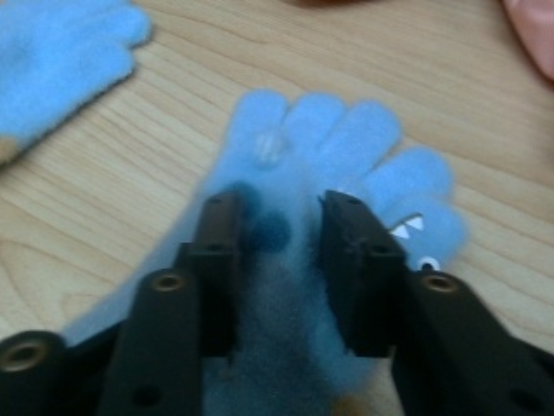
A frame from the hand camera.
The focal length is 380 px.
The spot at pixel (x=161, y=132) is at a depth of 13.7 cm.
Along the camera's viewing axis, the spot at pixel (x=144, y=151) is 13.2 cm out.
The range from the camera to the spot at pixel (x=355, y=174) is 10.8 cm.
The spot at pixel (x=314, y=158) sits 11.2 cm from the camera.
